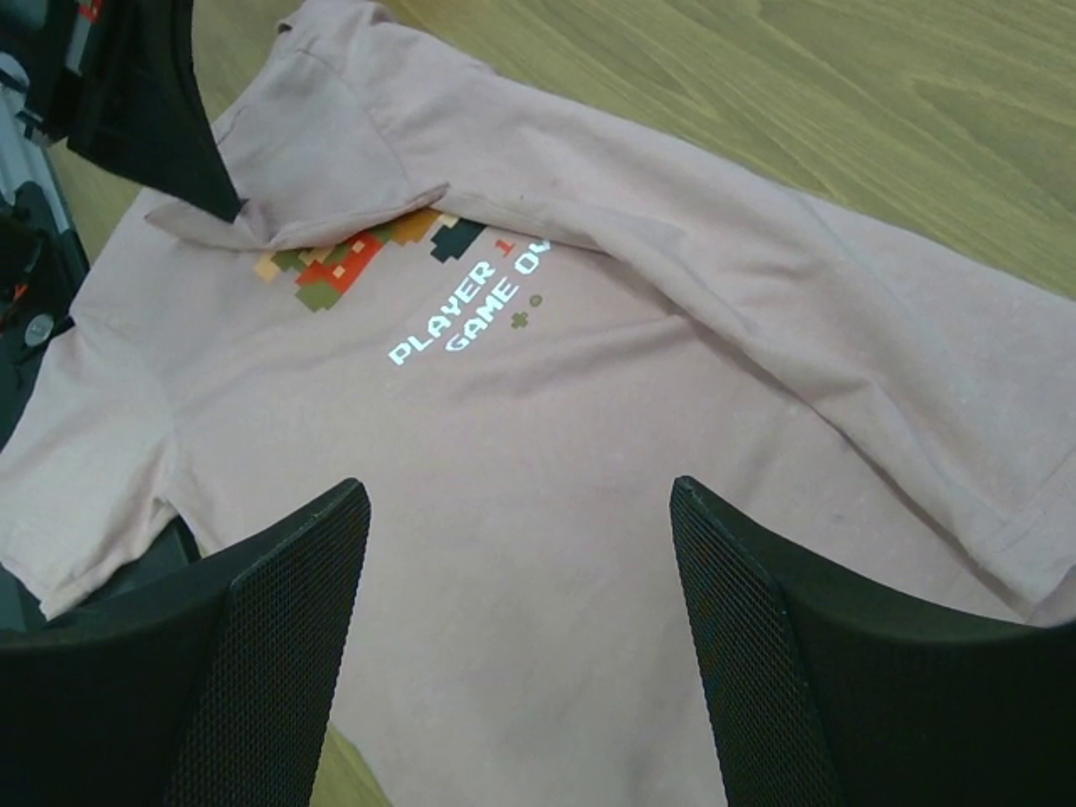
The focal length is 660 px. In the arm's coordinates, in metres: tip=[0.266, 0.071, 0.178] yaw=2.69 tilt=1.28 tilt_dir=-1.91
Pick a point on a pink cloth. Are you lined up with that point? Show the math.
Pink cloth: pixel (651, 315)
Spot straight below the gripper: (656, 581)
Error right in the image ~ 0.008 m
Error up in the image ~ 0.132 m
Image right, in the arm's axes = (cos(yaw), sin(yaw)) = (cos(2.69), sin(2.69)) = (-0.900, 0.436)
Image up, in the arm's axes = (-sin(yaw), cos(yaw)) = (-0.436, -0.900)
Move = error right * image right + error up * image up = 0.008 * (-0.900, 0.436) + 0.132 * (-0.436, -0.900) = (-0.065, -0.115) m
Target = tip + move = (0.266, 0.071) + (-0.065, -0.115) = (0.201, -0.044) m
Distance to move = sqrt((-0.065)**2 + (-0.115)**2) = 0.132 m
Lined up (within 0.02 m)? 0.132 >= 0.02, so no
